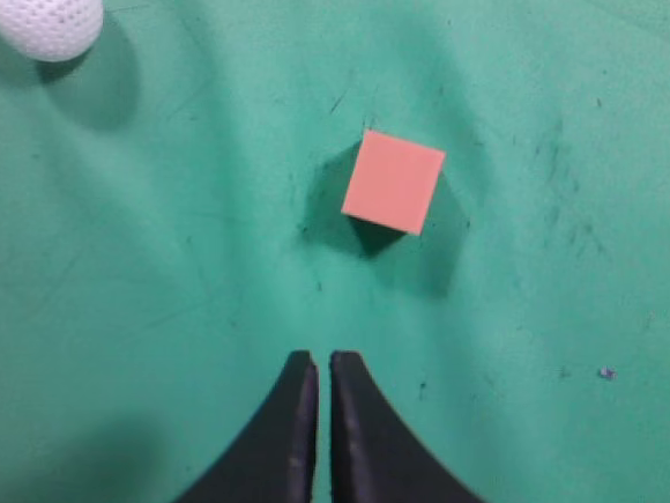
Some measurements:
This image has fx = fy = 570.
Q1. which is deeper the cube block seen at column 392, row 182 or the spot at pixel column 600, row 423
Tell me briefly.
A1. My answer is the spot at pixel column 600, row 423.

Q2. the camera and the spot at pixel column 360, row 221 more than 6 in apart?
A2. yep

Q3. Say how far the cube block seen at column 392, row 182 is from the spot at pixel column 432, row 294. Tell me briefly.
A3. 2.3 in

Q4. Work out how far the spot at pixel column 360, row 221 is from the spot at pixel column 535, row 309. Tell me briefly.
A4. Straight line: 3.2 in.

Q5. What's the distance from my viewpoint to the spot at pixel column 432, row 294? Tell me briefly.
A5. The camera is 9.6 in from the spot at pixel column 432, row 294.

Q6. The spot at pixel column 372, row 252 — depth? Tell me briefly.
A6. The camera is 9.6 in from the spot at pixel column 372, row 252.

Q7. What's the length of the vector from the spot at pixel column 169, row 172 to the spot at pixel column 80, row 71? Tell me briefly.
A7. approx 2.3 in

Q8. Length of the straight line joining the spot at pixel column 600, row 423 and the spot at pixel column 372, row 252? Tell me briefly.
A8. About 4.7 in, straight-line.

